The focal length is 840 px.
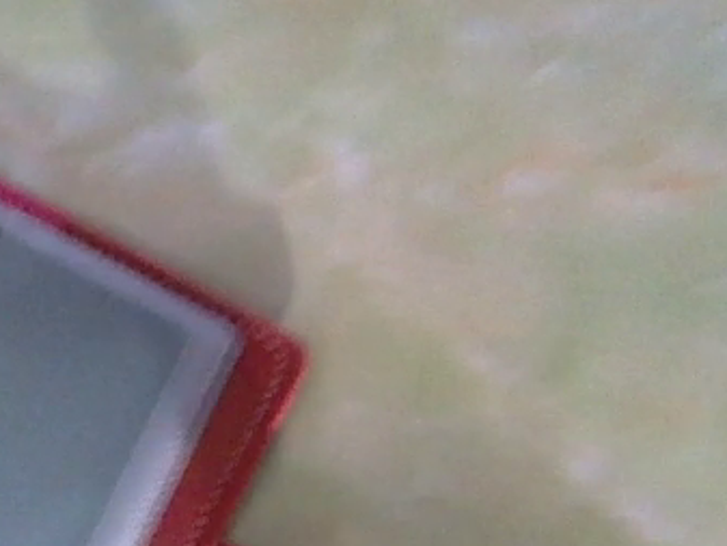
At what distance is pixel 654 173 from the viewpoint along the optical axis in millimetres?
154

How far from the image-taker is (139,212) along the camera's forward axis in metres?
0.166

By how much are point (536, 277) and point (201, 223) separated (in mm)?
63

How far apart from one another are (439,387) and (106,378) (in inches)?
2.41

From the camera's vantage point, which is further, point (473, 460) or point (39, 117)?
point (39, 117)

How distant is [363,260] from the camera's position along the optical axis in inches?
6.24

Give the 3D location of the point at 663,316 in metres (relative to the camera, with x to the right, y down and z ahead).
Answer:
(0.051, 0.008, 0.150)

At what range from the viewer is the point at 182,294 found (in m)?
0.156

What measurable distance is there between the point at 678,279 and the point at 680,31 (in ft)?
0.142

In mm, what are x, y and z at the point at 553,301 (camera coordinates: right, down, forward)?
(33, 5, 153)

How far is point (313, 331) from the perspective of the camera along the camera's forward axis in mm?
158

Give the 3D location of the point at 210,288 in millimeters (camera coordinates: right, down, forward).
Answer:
(-30, 3, 161)

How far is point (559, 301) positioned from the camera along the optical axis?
15.3 centimetres

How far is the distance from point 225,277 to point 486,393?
53 millimetres

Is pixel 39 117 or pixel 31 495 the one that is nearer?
pixel 31 495

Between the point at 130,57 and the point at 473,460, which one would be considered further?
the point at 130,57

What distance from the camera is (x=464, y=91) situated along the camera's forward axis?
16.0 cm

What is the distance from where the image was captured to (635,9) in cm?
15.8

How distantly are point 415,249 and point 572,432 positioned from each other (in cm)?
4.3

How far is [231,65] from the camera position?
0.549ft

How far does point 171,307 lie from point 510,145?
0.068 meters
